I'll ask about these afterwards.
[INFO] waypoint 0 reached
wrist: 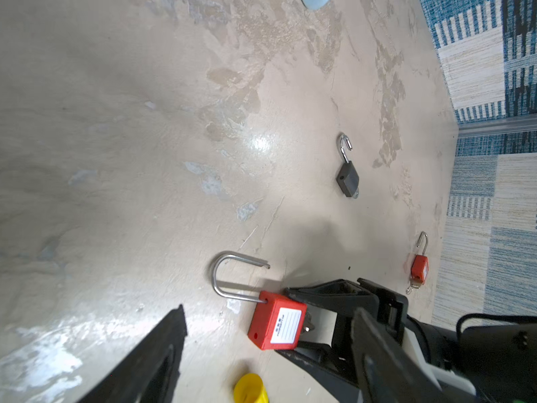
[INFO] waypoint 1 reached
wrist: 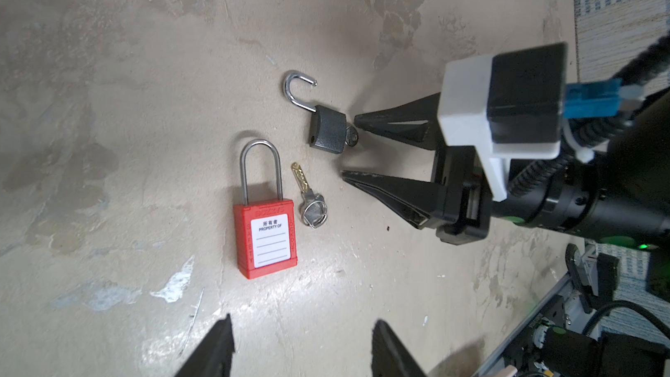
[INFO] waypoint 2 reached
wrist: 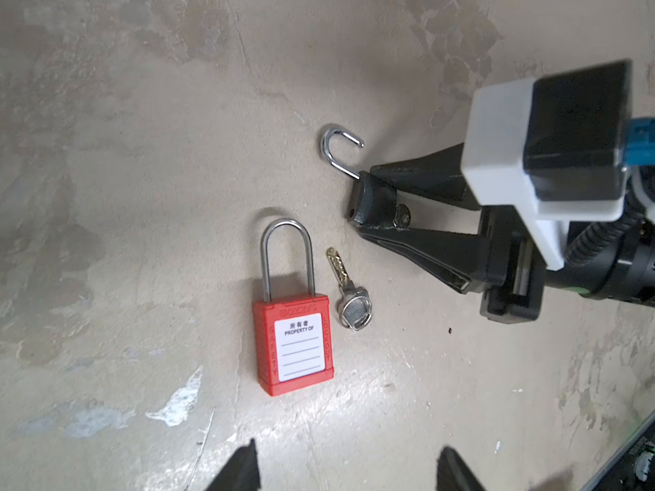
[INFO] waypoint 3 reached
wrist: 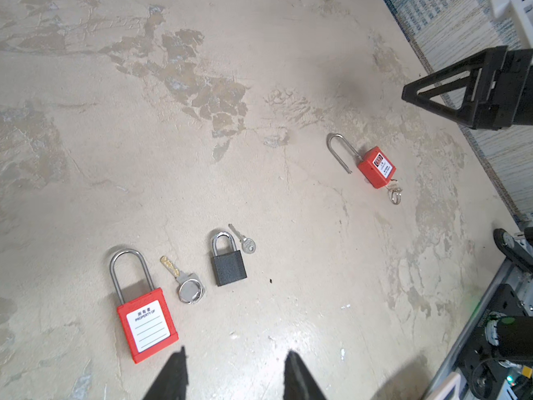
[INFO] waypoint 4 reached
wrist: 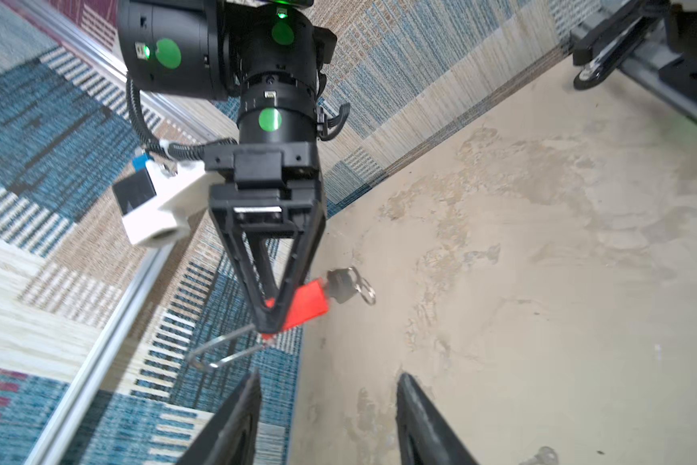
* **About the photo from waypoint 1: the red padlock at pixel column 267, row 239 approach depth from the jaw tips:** 9.0 centimetres
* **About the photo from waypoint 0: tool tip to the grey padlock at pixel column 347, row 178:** 20.6 centimetres
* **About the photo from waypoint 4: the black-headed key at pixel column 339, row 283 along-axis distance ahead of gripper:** 8.9 centimetres
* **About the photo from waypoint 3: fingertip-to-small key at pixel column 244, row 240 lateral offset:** 1.2 centimetres to the right
